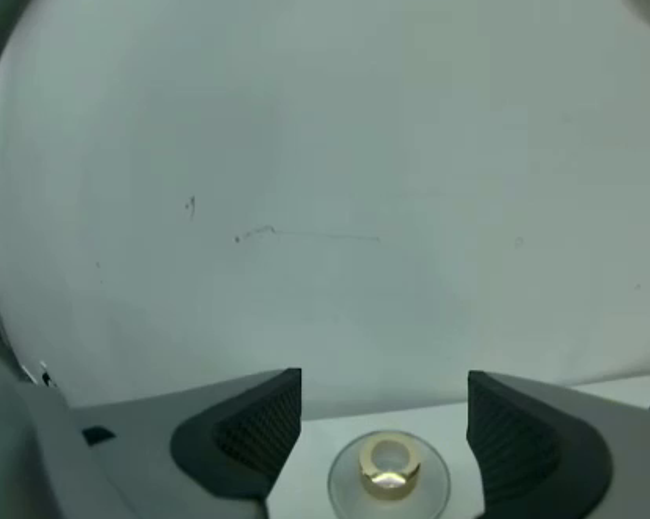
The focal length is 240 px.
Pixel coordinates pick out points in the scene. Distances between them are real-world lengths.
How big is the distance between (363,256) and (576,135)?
0.711ft

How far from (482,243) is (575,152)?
11.9cm

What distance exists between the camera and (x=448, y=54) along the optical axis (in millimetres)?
131

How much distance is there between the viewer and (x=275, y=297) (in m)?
0.229

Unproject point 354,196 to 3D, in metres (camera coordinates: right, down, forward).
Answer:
(0.022, -0.050, 0.184)

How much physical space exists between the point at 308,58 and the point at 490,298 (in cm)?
25.8

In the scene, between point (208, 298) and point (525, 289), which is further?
point (208, 298)

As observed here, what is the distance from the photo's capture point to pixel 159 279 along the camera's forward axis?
26.9 centimetres

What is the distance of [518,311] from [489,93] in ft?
0.632

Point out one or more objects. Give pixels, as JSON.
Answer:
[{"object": "small clear bottle", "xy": [388, 489]}, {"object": "white round table", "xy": [613, 395]}]

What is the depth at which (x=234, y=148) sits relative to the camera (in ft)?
0.656

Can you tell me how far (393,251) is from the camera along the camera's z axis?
0.613 feet

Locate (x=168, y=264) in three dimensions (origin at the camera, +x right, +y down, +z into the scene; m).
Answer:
(-0.178, 0.006, 0.257)

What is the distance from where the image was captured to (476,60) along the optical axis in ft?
0.410

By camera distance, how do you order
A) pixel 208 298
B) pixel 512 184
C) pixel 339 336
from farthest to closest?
1. pixel 208 298
2. pixel 339 336
3. pixel 512 184

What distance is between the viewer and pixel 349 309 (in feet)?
0.695

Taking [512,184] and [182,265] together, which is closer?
[512,184]

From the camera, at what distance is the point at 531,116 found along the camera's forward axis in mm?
123
